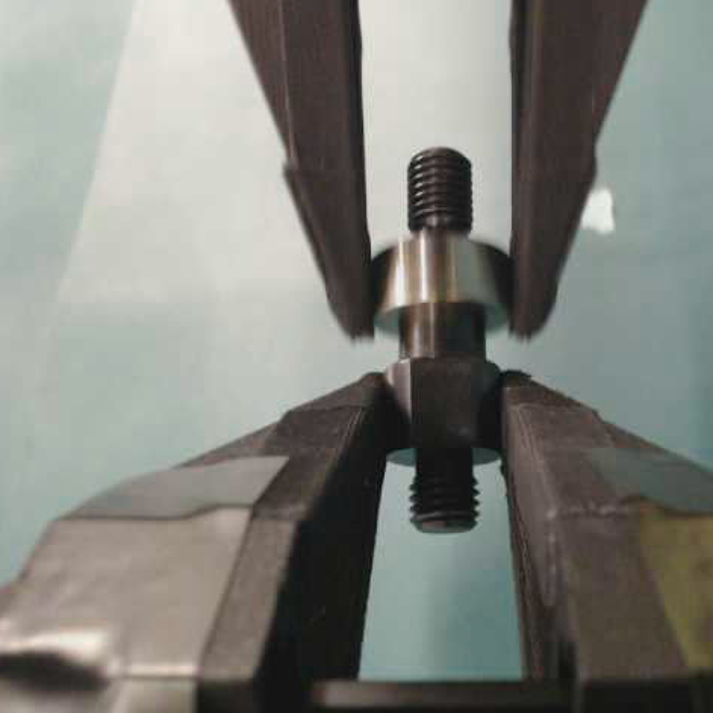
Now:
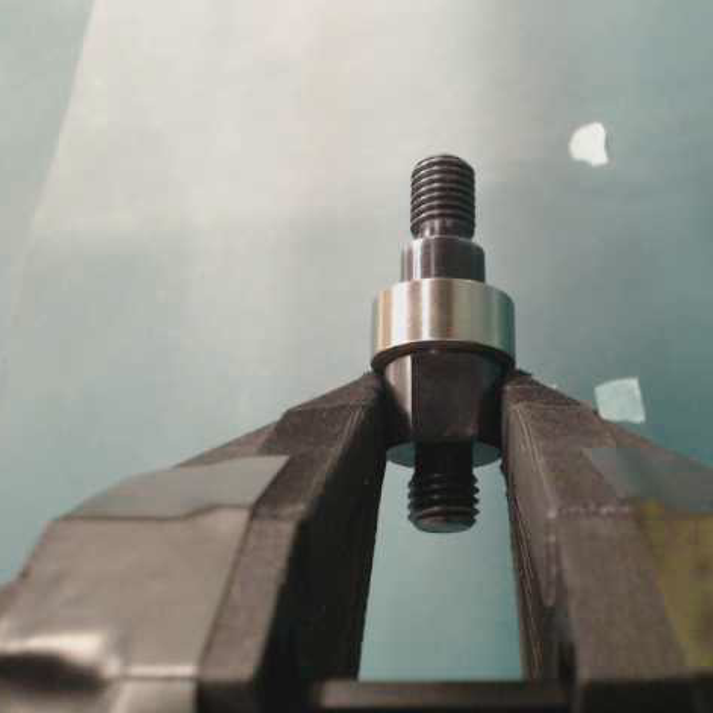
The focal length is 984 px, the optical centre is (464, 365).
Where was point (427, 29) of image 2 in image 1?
[440, 104]
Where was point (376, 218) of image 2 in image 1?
hidden
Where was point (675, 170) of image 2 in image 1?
[684, 239]
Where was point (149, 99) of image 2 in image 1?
[170, 172]
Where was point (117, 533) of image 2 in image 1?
on the gripper
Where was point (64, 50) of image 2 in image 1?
[88, 125]
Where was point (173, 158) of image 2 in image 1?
[194, 229]
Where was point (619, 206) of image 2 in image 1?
[630, 274]
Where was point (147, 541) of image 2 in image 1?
on the gripper
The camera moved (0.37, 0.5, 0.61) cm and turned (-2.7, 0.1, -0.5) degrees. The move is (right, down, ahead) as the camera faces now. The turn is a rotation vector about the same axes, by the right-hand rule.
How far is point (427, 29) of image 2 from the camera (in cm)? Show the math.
Match in image 1: (440, 104)
Lens distortion: small
Corrected for the turn = (440, 104) rotated by (2.7, -0.1, 0.5) degrees = (440, 53)
Shift in y = 53 - 29 = 24 px
Pixels from centre = 53 - 365 = -312 px
Depth = (focal length × move down - pixels from centre × move ahead) / shift = (984 × 0.5 - (-312) × 0.61) / 24 = (492 - (-190.32)) / 24 = 682.32 / 24 = 28.4 cm
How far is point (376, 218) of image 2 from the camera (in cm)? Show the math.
Match in image 1: hidden, so can't triangulate
Estimated depth ≈ 26.3 cm
